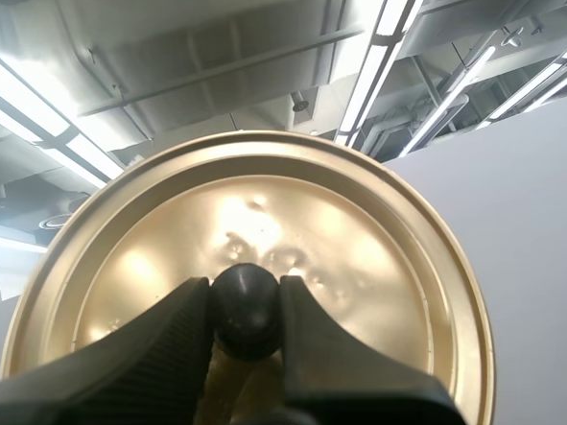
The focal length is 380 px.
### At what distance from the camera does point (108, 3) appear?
around 1565 millimeters

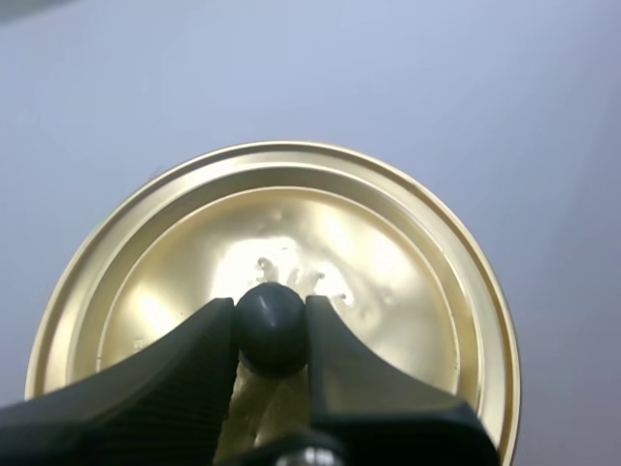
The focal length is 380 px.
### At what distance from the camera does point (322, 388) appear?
around 63 millimeters

